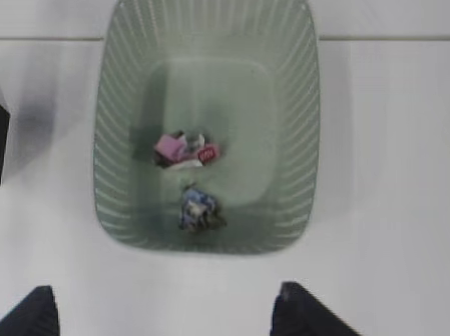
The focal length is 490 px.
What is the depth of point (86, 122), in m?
0.445
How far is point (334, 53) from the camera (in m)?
0.440
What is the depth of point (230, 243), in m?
0.410
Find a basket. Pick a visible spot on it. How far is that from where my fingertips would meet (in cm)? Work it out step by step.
Where the fingertips would meet: pixel (161, 297), depth: about 12.1 cm
Basket: pixel (130, 124), depth: about 43.0 cm
Ahead = object depth - fingertip depth = 43.0 - 12.1 = 30.9 cm
Right of the fingertips: about -3.1 cm
Down from the fingertips: about -8.7 cm
Straight-line distance = sqrt(ahead^2 + right^2 + down^2) = sqrt(30.9^2 + (-3.1)^2 + (-8.7)^2) = 32.3 cm
